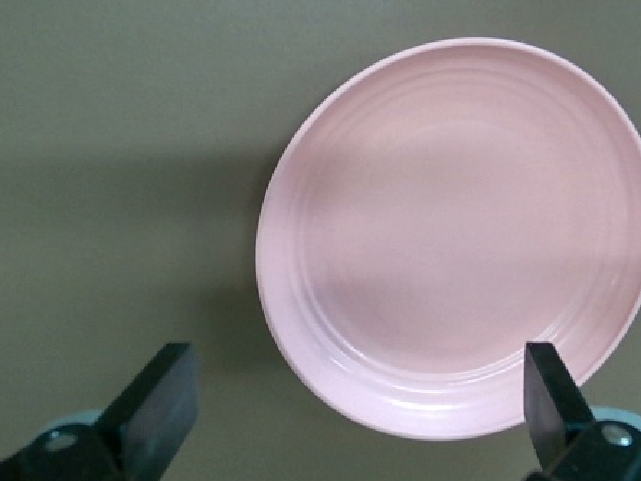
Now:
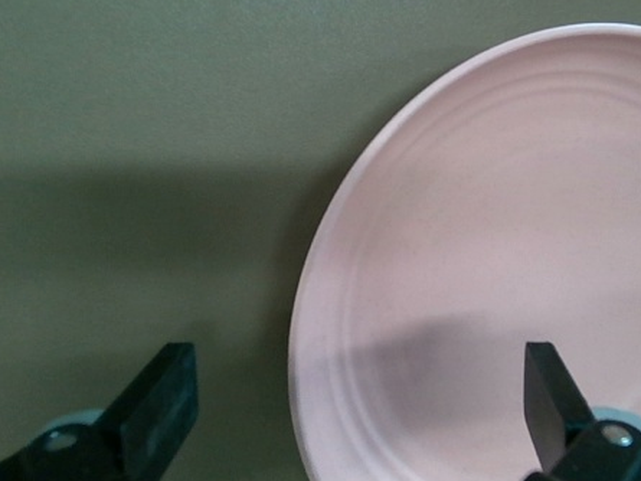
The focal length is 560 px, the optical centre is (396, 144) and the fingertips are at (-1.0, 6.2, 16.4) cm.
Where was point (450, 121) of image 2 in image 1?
[365, 109]
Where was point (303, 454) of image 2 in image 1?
[282, 352]
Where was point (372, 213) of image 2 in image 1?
[309, 180]
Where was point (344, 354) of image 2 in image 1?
[307, 288]
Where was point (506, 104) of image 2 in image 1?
[410, 94]
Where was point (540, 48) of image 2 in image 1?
[431, 54]
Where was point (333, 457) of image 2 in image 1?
[308, 353]
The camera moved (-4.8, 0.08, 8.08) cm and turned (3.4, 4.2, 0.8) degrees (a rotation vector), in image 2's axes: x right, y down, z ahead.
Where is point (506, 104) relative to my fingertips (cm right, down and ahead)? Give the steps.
Match in image 1: (410, 94)
Lens distortion: small
With the camera's turn undone = (410, 94) rotated by (-3.4, -4.2, -0.8) degrees = (368, 127)
Shift in x = 368 - 506 = -138 px
Pixels from centre = 368 - 396 = -28 px
Depth = (focal length * move right - pixels from centre * move ahead) / shift = (560 * (-4.8) - (-28) * 8.08) / (-138) = (-2688 - (-226.24)) / (-138) = -2461.76 / (-138) = 17.8 cm
Right of the camera = (x - centre x) * depth / focal length = (506 - 396) * 17.8 / 560 = 3.5 cm
Down from the camera = (y - centre y) * depth / focal length = (104 - 144) * 17.8 / 560 = -1.3 cm
From the fingertips = (right, down, depth) - fingertips = (3.5, -1.3, 17.8) - (-1.0, 6.2, 16.4) = (4.5, -7.5, 1.4) cm
If I closed now, would that point be between the fingertips? no
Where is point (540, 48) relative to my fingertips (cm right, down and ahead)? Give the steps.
Match in image 1: (431, 54)
Lens distortion: small
With the camera's turn undone = (431, 54) rotated by (-3.4, -4.2, -0.8) degrees = (389, 88)
Shift in x = 389 - 540 = -151 px
Pixels from centre = 389 - 396 = -7 px
Depth = (focal length * move right - pixels from centre * move ahead) / shift = (560 * (-4.8) - (-7) * 8.08) / (-151) = (-2688 - (-56.56)) / (-151) = -2631.44 / (-151) = 17.4 cm
Right of the camera = (x - centre x) * depth / focal length = (540 - 396) * 17.4 / 560 = 4.5 cm
Down from the camera = (y - centre y) * depth / focal length = (48 - 144) * 17.4 / 560 = -3.0 cm
From the fingertips = (right, down, depth) - fingertips = (4.5, -3.0, 17.4) - (-1.0, 6.2, 16.4) = (5.5, -9.2, 1.0) cm
If I closed now, would that point be between the fingertips? no
